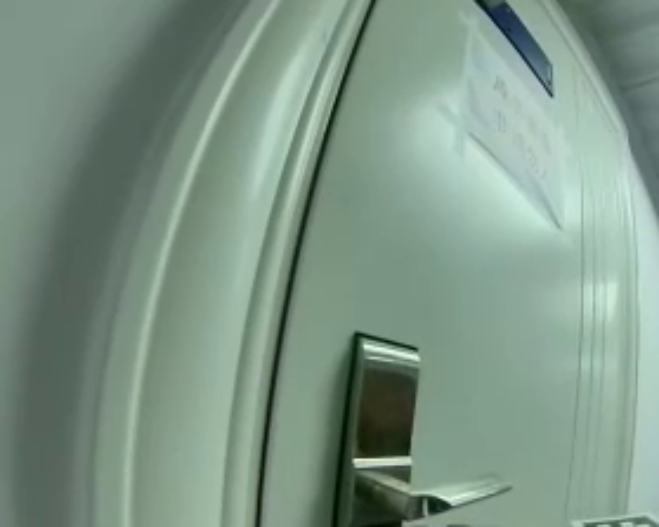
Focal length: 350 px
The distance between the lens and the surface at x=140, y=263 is 19 centimetres.
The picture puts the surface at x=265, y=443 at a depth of 23 centimetres.
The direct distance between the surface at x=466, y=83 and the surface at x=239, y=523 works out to 54 centimetres.
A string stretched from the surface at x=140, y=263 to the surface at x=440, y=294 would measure 26 centimetres.
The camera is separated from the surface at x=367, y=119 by 34 centimetres.
